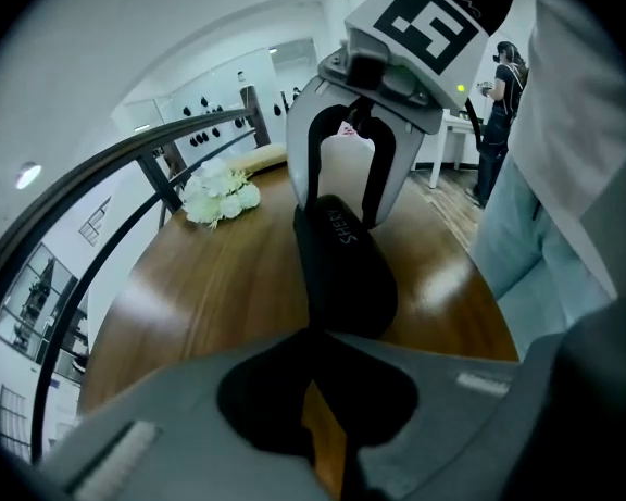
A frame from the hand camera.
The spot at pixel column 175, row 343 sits 13.2 centimeters from the camera.
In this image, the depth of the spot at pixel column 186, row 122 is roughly 50.7 centimeters.
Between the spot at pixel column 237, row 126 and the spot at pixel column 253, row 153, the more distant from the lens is the spot at pixel column 237, row 126.
